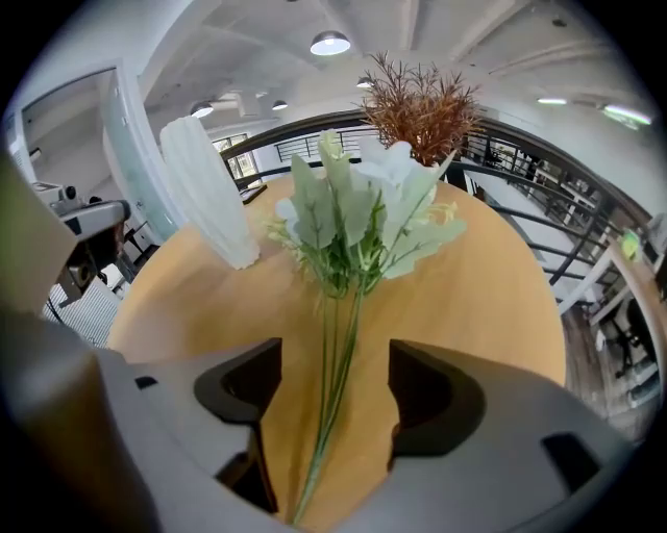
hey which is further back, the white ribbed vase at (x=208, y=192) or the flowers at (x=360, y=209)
The white ribbed vase

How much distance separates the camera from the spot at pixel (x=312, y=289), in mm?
About 169 mm

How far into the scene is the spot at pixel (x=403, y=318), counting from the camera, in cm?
About 13.2 cm

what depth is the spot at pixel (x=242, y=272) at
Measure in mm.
About 207 mm

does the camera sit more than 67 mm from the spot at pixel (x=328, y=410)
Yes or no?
Yes

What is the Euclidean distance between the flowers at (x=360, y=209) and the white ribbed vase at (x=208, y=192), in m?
About 0.163 m

